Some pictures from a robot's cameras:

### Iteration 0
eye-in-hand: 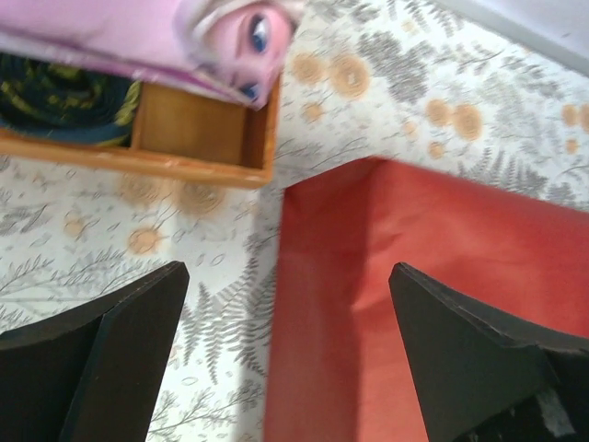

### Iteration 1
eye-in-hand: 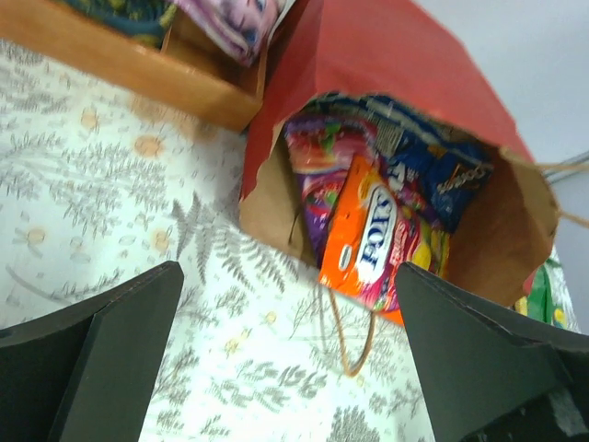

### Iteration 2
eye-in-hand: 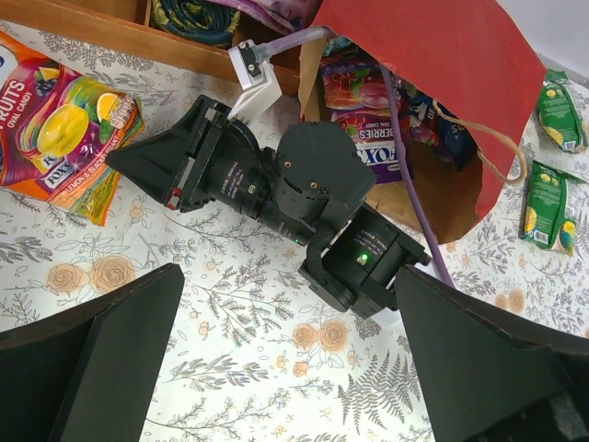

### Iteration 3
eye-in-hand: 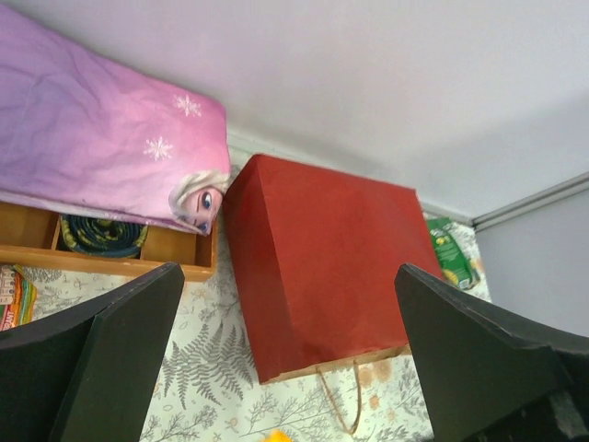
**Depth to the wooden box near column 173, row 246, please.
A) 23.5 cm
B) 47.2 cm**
B

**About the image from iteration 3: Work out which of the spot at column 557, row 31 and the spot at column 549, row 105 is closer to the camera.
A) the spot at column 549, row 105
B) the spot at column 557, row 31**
B

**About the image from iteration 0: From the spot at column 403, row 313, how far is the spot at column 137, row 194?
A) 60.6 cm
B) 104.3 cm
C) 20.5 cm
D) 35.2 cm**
C

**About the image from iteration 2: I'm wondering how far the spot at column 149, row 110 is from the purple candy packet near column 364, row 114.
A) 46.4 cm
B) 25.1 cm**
B

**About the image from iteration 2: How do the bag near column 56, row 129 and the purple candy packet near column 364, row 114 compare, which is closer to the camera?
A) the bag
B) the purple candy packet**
A

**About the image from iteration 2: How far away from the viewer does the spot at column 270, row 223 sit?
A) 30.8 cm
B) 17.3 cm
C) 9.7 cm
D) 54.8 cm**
A

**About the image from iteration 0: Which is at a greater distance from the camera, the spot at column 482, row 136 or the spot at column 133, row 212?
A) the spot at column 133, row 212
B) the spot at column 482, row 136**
B

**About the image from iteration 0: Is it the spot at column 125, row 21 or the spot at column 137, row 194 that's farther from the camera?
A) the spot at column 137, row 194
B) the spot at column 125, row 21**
A

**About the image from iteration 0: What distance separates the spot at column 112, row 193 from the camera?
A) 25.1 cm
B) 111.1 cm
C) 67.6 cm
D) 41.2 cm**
A

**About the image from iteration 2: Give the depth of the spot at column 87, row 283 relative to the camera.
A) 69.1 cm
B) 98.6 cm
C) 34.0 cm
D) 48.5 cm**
C

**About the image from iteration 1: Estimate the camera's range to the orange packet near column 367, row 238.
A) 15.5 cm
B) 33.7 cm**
B

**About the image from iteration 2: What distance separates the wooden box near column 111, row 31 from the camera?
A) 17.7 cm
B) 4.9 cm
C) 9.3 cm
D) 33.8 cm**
D

